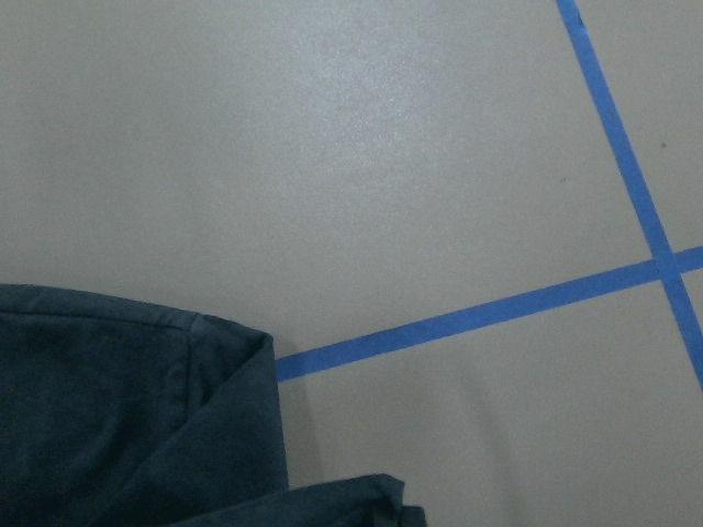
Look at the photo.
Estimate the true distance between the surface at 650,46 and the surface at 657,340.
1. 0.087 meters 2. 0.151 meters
2.
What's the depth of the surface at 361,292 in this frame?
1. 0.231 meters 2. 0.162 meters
1.
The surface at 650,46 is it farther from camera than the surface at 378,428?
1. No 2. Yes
2.
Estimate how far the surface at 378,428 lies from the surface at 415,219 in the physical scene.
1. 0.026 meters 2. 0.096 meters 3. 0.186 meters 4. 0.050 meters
2.
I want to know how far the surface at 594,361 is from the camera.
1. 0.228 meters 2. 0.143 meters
1.
